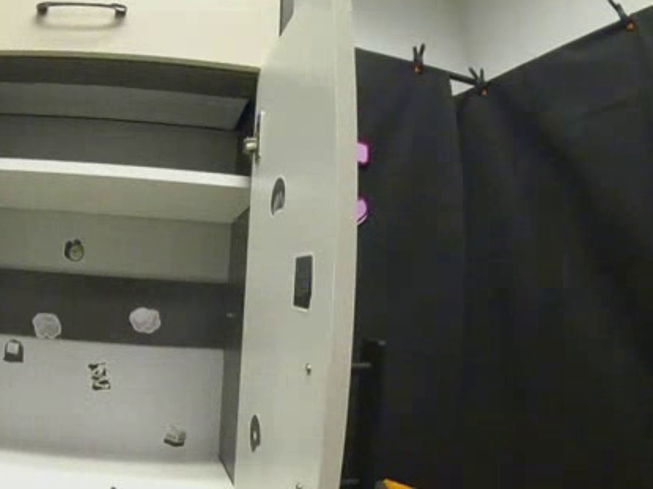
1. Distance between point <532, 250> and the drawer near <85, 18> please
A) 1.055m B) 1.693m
A) 1.055m
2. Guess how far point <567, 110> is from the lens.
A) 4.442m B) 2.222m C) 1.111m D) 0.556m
C) 1.111m
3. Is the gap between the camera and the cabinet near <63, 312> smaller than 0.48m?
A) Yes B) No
B) No
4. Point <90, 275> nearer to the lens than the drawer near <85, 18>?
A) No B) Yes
A) No
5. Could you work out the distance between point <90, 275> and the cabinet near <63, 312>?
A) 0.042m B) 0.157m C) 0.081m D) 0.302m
C) 0.081m
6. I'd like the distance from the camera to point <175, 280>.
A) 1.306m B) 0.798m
B) 0.798m
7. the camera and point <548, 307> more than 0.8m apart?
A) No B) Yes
B) Yes
